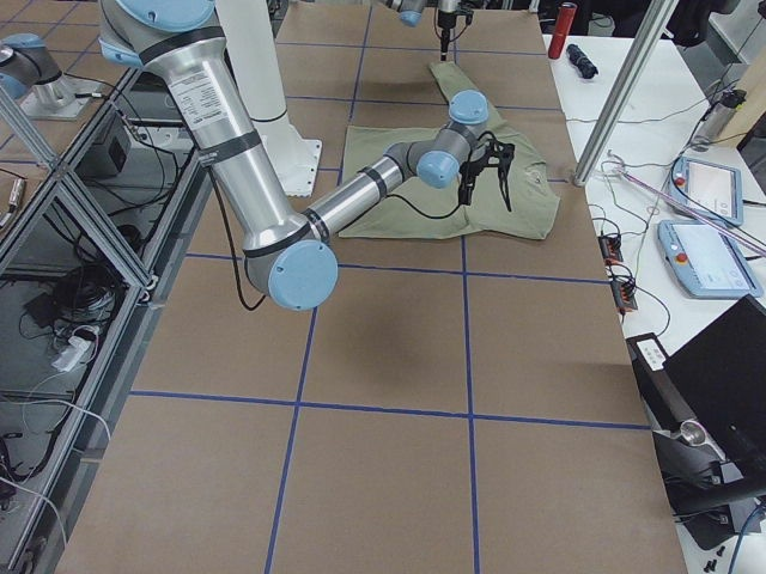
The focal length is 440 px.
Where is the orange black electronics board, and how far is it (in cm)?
(611, 244), 137.6 cm
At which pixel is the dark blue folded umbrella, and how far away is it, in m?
(582, 63), 2.008 m
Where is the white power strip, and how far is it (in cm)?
(68, 359), 185.1 cm
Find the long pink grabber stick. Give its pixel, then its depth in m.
(718, 226), 1.437 m
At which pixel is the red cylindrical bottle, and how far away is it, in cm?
(565, 18), 196.1 cm
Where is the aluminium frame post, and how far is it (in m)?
(625, 90), 1.158 m
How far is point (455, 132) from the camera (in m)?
0.87
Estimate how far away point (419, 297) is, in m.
1.19
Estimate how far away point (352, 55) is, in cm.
190.4
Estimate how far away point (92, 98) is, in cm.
173.9
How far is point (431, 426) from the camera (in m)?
0.99
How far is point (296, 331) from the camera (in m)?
1.13
